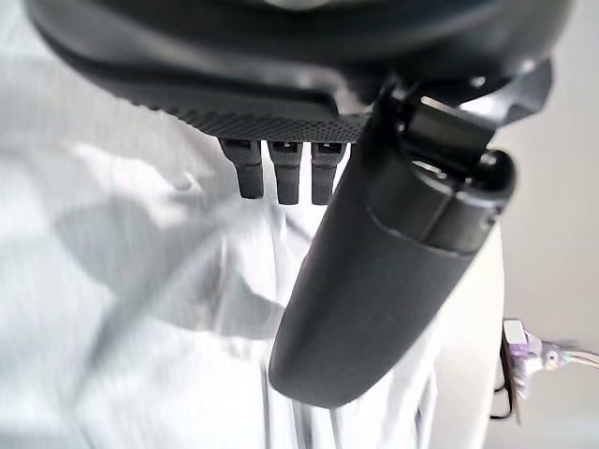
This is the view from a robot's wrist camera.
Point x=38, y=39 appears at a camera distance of 18.2 centimeters.
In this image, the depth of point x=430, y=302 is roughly 6.5 centimeters.
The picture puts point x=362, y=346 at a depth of 8.0 centimeters.
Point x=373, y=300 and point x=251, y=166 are 9.1 centimeters apart.
